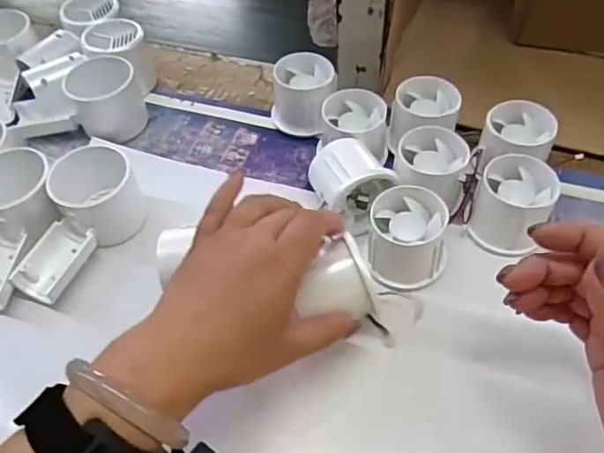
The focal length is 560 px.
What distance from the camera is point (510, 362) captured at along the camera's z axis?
358mm

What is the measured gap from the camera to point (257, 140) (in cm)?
49.0

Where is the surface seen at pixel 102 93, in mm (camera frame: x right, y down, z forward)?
(-168, -112, 467)

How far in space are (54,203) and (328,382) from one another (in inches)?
9.17

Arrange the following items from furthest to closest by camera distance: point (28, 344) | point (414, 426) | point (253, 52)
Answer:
point (253, 52) → point (28, 344) → point (414, 426)

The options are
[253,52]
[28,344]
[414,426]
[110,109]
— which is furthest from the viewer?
[253,52]

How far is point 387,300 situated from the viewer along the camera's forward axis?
15.30 inches

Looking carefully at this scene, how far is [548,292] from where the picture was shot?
302mm

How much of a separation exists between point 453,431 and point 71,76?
16.02 inches

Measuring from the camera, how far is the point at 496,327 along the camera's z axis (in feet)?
1.220

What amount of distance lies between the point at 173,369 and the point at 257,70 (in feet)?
1.181

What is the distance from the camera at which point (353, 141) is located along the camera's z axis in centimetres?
42.4

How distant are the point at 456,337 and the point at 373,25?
0.254 meters

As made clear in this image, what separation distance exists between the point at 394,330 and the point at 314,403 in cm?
7.4

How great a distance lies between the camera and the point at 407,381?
36.9 centimetres

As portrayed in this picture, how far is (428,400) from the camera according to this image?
361 millimetres

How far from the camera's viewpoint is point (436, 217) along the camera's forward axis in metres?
0.377

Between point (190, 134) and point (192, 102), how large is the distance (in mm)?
44

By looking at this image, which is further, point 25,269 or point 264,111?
point 264,111

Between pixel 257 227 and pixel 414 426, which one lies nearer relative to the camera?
pixel 257 227

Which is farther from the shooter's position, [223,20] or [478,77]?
[223,20]

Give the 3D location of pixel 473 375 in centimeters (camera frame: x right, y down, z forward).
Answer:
(11.2, 9.7, 36.2)

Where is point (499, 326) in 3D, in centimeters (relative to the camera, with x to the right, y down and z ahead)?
(13.2, 6.7, 37.2)
